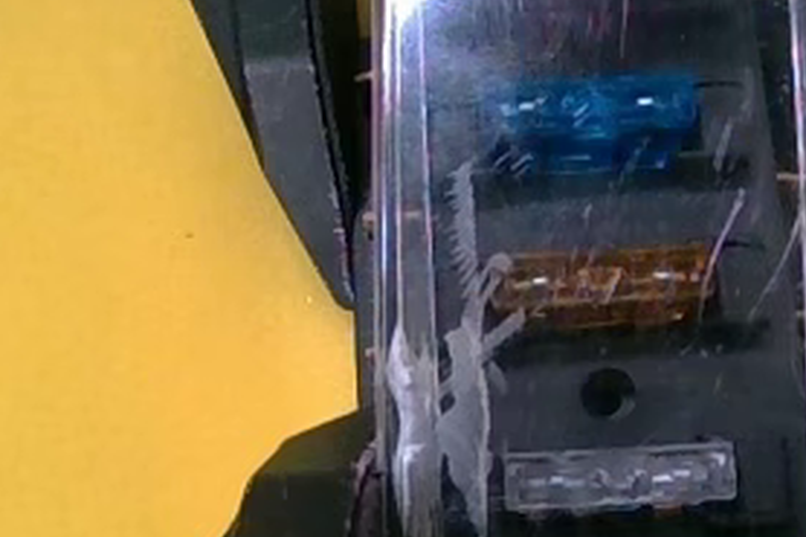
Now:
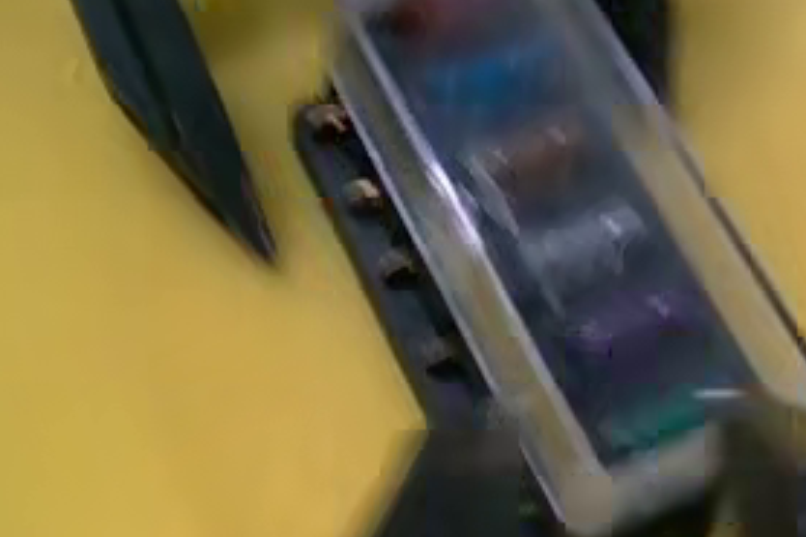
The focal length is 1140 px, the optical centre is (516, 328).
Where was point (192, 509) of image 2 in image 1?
out of view
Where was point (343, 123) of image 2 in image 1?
moved
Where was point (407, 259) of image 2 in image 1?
moved
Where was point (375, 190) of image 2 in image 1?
moved
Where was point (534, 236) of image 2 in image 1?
moved
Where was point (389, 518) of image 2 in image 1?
on the gripper
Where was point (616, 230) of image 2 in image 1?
moved
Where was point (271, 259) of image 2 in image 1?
moved
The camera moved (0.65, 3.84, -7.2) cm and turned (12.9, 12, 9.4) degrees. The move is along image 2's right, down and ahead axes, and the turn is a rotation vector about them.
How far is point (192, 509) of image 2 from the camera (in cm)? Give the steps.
In image 1: out of view, so can't triangulate
Estimated depth ≈ 18.3 cm
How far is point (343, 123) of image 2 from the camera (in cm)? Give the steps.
In image 1: it moved, so can't triangulate
Estimated depth ≈ 19.7 cm
